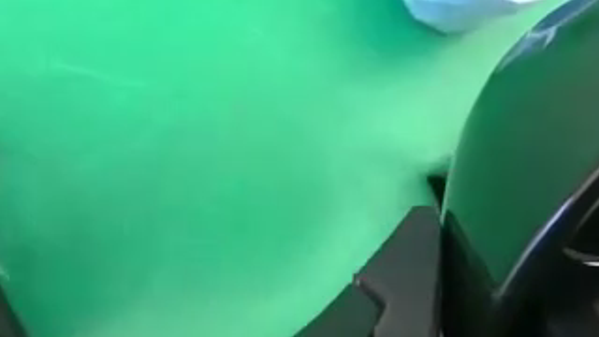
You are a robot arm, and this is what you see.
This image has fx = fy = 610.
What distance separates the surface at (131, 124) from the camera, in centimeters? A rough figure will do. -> 35 cm
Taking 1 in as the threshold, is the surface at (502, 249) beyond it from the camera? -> yes
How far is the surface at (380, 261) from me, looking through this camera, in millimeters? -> 82 mm
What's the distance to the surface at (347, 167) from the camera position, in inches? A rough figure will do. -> 15 in
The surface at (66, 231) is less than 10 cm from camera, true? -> no
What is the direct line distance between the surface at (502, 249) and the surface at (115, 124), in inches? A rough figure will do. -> 12 in
